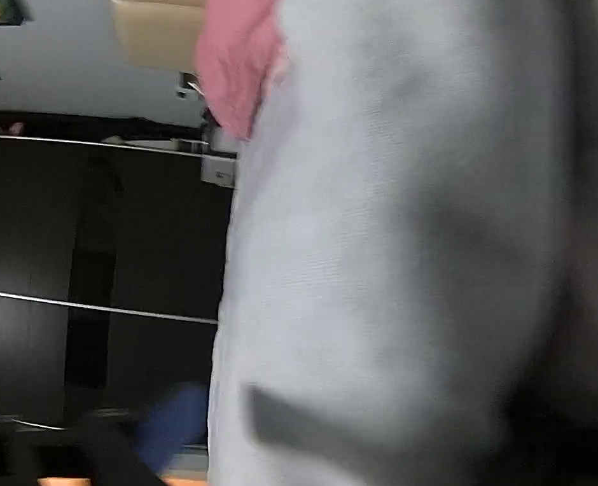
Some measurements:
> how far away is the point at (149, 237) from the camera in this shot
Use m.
2.261 m
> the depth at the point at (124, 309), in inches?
86.5 in
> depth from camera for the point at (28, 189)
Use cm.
216.3 cm
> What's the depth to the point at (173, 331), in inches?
87.9 in
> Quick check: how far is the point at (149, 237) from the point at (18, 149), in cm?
91.3 cm
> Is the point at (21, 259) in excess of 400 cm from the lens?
no
